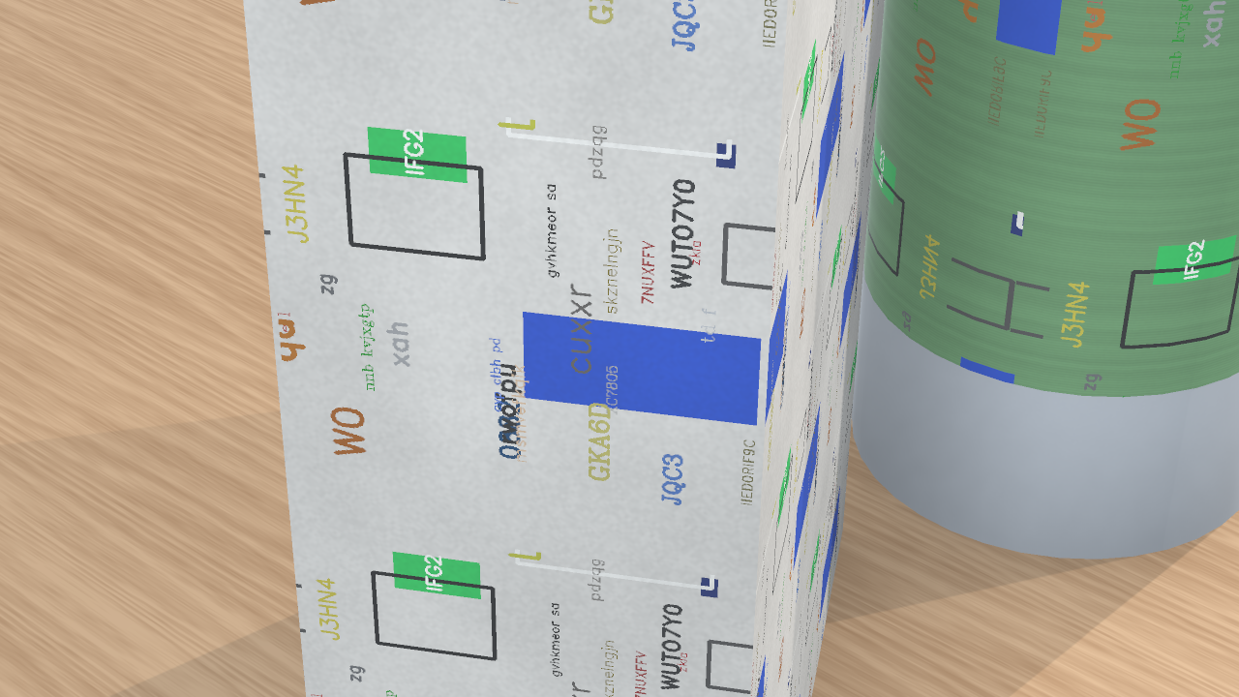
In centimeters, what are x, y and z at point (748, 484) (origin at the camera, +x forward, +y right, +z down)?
(27.2, 1.5, 1.6)

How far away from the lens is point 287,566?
18.02 inches

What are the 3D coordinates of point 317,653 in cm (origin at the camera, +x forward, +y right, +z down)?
(30.1, -4.0, 4.0)

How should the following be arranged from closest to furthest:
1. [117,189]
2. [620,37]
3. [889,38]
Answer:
[620,37] → [889,38] → [117,189]

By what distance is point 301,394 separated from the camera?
0.911 feet

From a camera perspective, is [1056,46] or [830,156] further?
[1056,46]

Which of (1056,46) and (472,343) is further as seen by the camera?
(1056,46)

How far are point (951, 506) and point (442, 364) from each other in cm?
21.6

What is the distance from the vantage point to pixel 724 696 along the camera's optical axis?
291 mm

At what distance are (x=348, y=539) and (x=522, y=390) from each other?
35 millimetres

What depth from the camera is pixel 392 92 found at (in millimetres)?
252

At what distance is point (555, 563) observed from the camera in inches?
11.20

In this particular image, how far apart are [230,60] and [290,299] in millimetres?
390

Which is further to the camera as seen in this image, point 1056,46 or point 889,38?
point 889,38

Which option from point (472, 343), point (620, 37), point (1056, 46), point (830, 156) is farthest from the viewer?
point (1056, 46)

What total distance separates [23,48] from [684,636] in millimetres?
424

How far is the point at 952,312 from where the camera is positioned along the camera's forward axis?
1.455ft

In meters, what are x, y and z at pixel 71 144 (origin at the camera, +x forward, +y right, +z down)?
(0.604, -0.145, -0.054)

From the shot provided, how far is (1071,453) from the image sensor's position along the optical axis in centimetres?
44.8

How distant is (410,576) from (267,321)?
0.251 meters

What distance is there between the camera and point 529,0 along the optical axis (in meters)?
0.243

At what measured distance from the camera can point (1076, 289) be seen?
427 mm

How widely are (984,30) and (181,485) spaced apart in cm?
19.3
